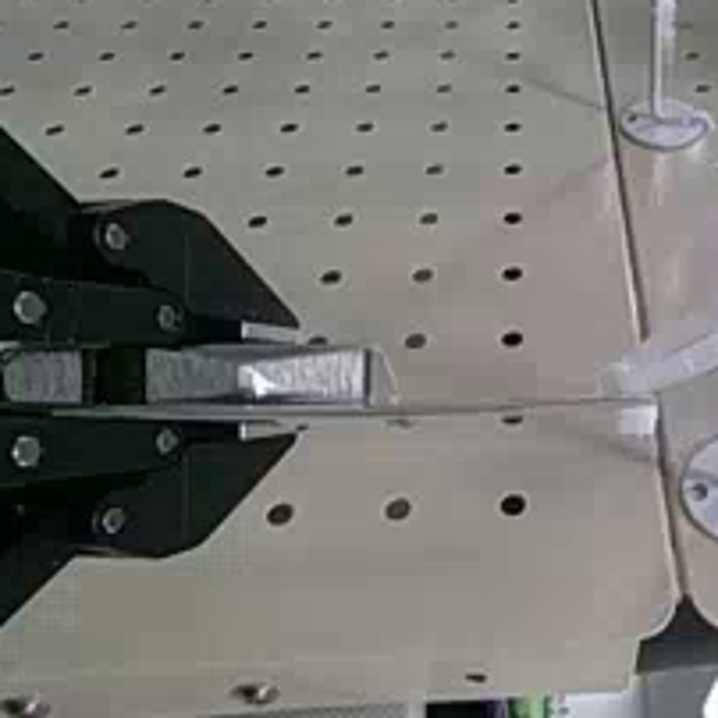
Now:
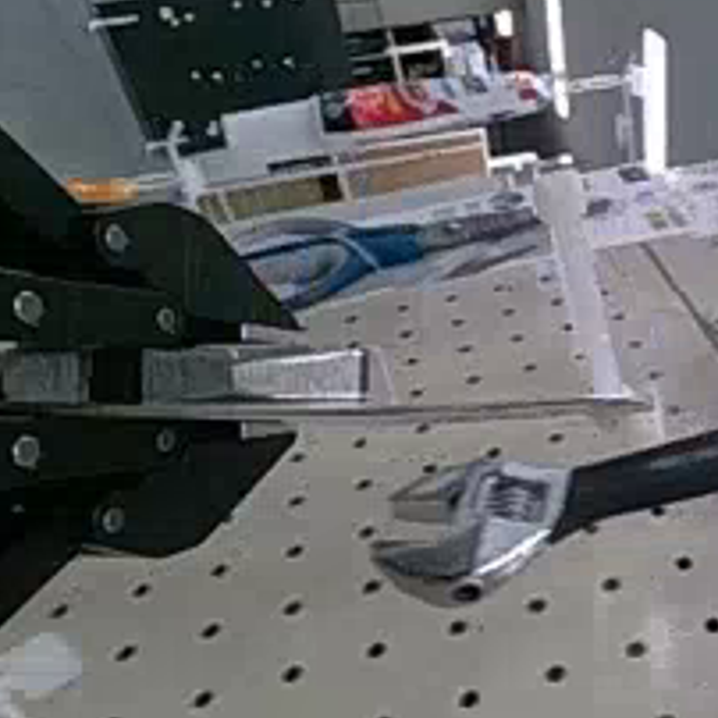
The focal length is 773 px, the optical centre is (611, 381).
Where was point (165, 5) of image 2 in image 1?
out of view
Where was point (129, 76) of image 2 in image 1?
out of view
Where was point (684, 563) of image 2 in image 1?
[447, 91]
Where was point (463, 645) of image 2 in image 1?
[228, 100]
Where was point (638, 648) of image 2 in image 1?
[367, 128]
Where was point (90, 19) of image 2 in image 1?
out of view
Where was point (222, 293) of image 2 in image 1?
on the gripper
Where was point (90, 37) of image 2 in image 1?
out of view
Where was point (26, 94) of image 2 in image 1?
out of view
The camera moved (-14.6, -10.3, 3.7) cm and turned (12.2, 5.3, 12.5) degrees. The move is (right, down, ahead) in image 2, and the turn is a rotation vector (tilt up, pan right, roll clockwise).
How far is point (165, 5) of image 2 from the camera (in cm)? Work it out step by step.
In image 1: out of view, so can't triangulate
Depth ~ 413.0 cm
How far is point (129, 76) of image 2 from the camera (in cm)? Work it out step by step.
In image 1: out of view, so can't triangulate
Depth ~ 418.8 cm
